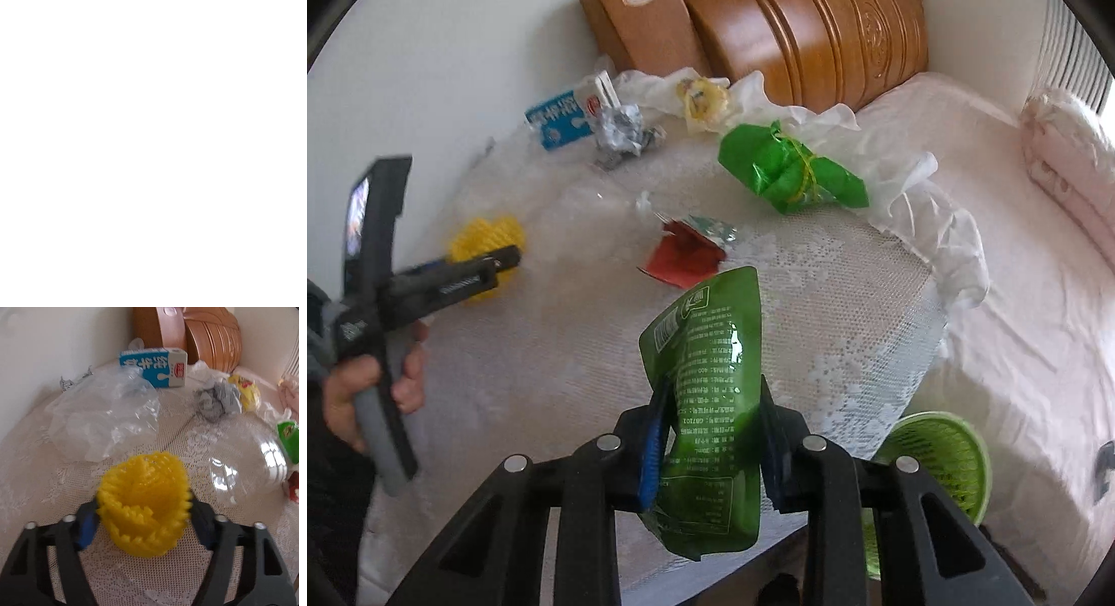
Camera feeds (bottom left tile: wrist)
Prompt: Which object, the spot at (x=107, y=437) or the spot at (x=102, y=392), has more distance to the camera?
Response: The spot at (x=102, y=392)

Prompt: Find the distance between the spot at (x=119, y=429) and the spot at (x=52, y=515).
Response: 11.7 centimetres

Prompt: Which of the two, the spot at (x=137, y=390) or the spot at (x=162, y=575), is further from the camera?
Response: The spot at (x=137, y=390)

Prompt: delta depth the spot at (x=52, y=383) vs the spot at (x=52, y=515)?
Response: 11.9 centimetres

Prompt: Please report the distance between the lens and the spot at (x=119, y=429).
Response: 12.1 centimetres

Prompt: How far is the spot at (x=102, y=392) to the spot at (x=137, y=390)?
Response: 4.1 centimetres

